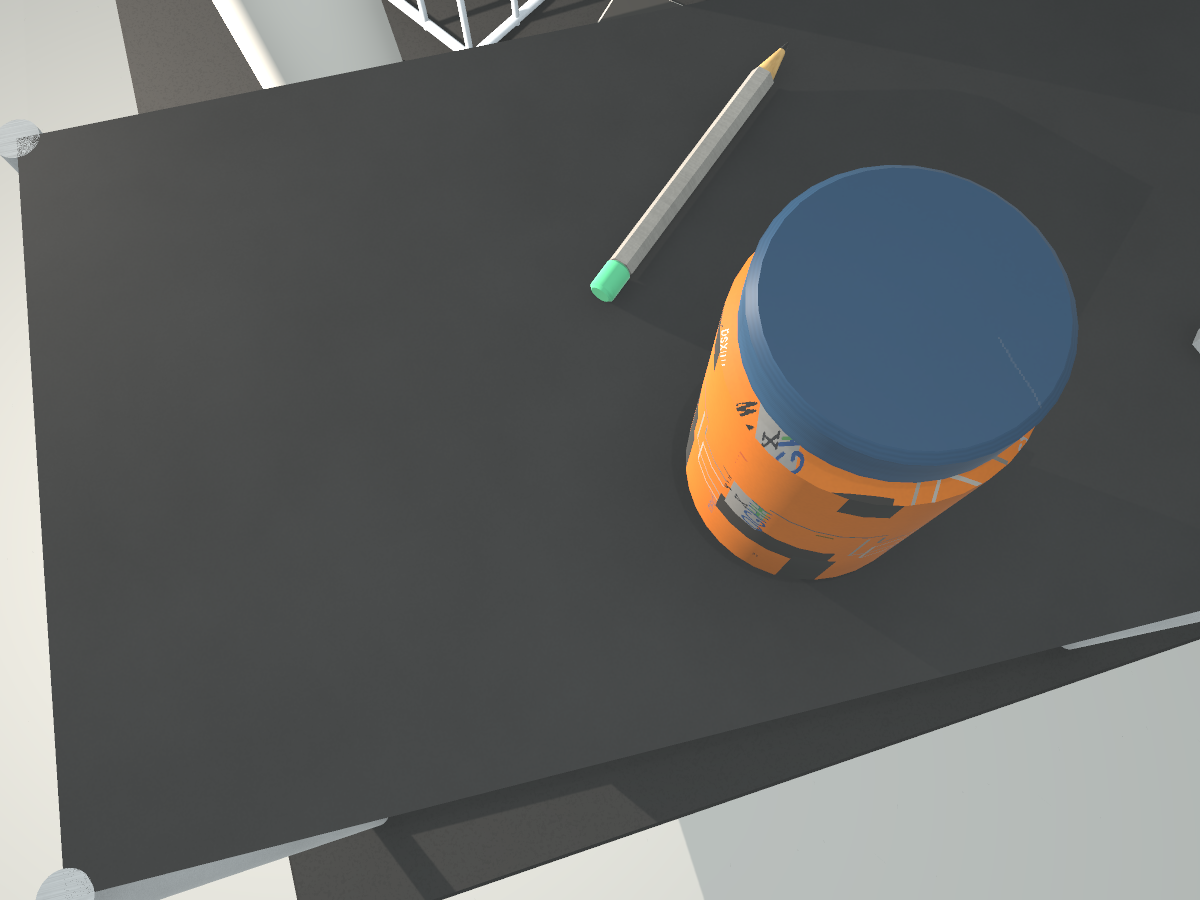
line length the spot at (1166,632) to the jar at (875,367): 21.8 inches
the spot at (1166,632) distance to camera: 23.8 inches
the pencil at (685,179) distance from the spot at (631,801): 16.1 inches
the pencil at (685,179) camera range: 11.6 inches
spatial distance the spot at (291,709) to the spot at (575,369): 4.9 inches
